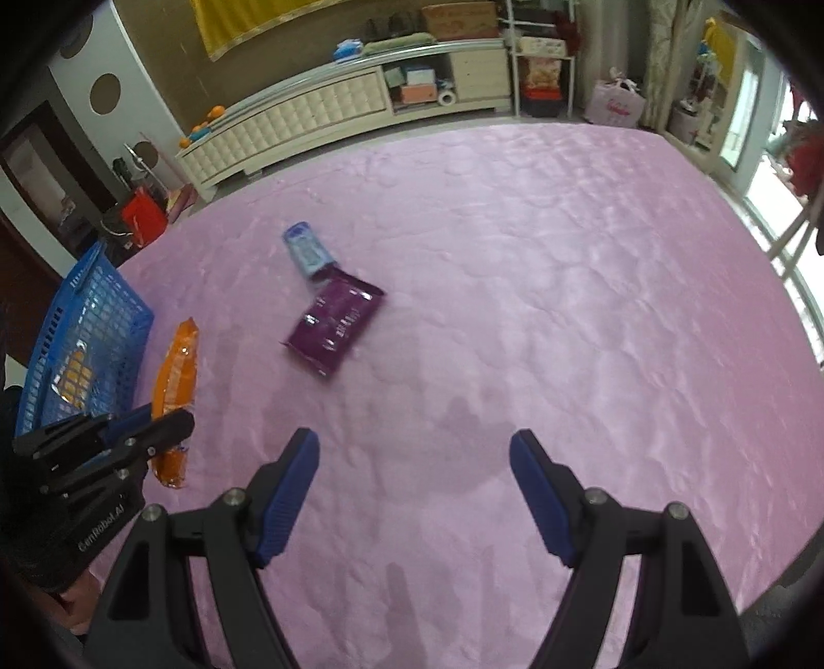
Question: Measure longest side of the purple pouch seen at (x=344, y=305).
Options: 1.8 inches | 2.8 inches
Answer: 2.8 inches

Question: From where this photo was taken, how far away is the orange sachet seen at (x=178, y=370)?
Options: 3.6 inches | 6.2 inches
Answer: 6.2 inches

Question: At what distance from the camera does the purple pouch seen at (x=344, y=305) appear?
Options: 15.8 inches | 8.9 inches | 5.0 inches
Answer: 8.9 inches

